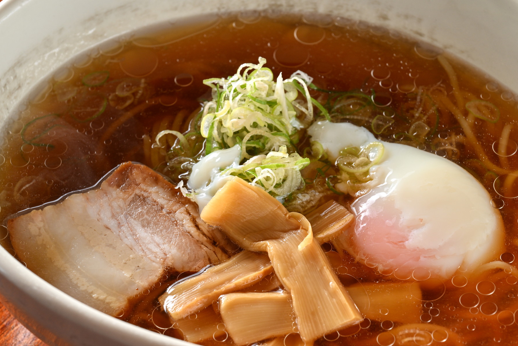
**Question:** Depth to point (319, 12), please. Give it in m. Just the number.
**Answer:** 0.312

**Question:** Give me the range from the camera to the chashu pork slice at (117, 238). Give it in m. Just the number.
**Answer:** 0.248

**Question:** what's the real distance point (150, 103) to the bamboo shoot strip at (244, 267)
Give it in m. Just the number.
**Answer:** 0.080

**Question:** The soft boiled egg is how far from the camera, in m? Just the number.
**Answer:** 0.254

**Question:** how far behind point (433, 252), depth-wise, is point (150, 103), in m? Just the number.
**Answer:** 0.041

